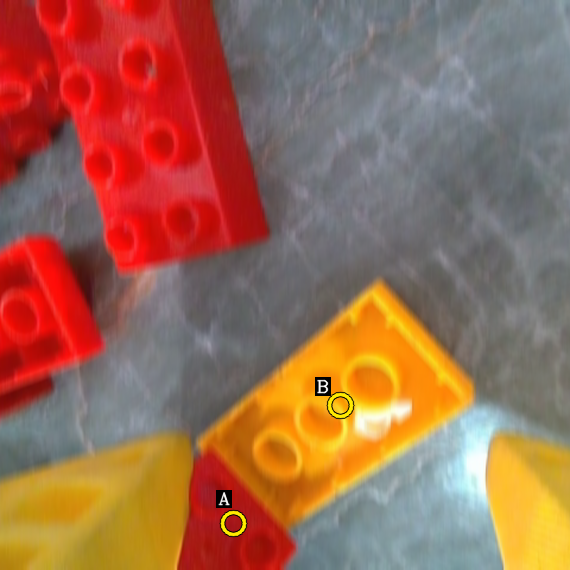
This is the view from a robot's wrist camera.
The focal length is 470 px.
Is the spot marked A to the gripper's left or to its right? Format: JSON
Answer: {"answer": "left"}
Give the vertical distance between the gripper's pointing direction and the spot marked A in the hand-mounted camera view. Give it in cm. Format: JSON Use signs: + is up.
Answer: {"up_cm": -2.3}
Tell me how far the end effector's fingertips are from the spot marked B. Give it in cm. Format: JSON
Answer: {"answer_cm": 1.4}
